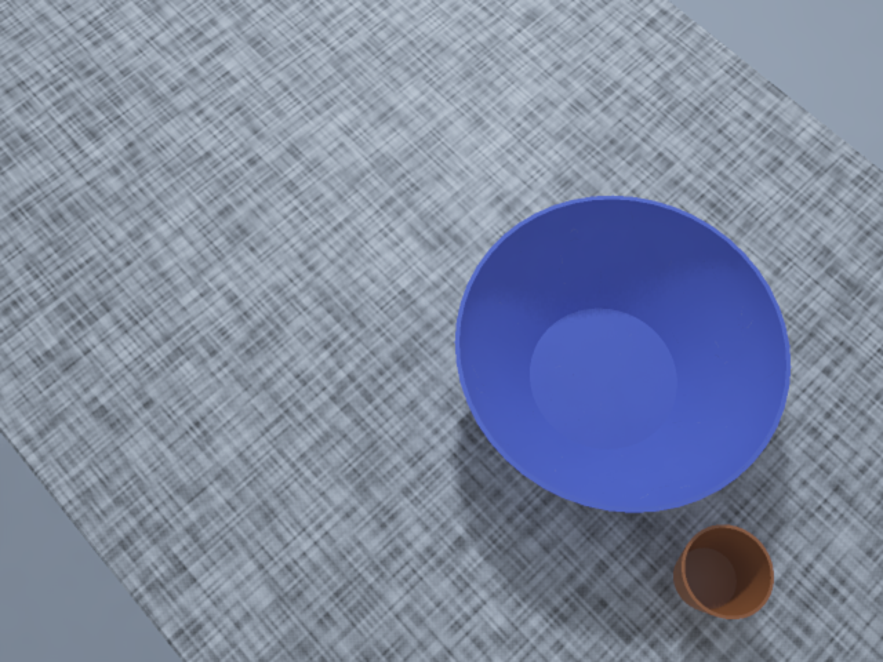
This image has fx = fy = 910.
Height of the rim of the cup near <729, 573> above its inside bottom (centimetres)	3.9
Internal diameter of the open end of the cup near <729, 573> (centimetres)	4.4
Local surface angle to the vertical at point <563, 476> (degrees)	36
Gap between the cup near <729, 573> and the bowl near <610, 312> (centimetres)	1.9
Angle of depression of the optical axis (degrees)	70
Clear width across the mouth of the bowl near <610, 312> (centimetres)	17.4
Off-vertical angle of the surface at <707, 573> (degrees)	90
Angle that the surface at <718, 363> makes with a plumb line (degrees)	41
